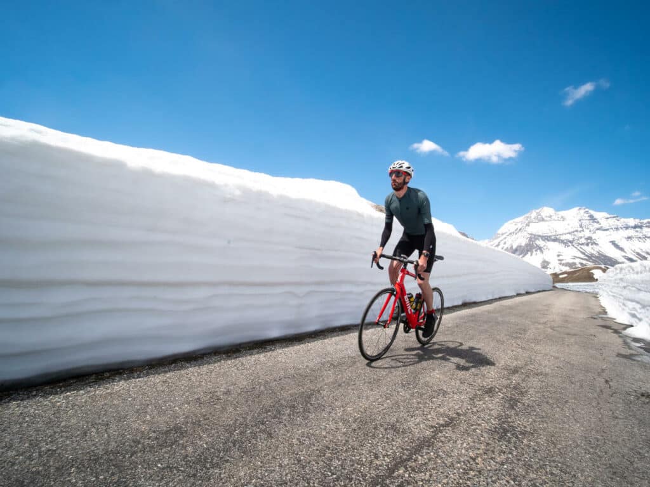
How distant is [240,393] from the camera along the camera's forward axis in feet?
7.20

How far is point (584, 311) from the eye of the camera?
8742 millimetres

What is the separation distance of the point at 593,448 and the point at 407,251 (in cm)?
256

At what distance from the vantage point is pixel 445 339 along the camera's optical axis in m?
4.18

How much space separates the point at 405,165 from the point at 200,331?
3.01 m

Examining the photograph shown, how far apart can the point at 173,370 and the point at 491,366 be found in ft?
10.4

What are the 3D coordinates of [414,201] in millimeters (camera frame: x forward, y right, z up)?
(3496, 1097, 508)

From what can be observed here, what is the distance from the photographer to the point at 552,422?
2.00 meters

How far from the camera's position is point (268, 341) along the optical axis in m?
3.59

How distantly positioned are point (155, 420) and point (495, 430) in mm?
2161

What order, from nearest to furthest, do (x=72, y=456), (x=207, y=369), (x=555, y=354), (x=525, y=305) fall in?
(x=72, y=456), (x=207, y=369), (x=555, y=354), (x=525, y=305)

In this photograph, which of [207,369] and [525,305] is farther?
[525,305]

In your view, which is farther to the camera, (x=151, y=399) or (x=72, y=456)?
(x=151, y=399)

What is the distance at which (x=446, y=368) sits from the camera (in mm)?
2932

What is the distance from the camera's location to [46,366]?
7.08ft

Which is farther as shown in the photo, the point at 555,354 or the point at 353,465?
the point at 555,354

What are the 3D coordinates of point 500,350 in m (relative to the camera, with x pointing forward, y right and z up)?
(3.72, 2.28, -1.39)

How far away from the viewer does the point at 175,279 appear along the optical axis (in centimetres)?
285

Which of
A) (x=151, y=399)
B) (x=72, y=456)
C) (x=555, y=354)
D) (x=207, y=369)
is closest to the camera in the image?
(x=72, y=456)

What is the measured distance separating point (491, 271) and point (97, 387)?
13217 mm

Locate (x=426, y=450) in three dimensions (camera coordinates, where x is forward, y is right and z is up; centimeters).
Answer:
(161, 57, -117)

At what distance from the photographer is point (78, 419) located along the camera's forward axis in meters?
1.75

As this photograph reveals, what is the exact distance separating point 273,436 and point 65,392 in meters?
1.59
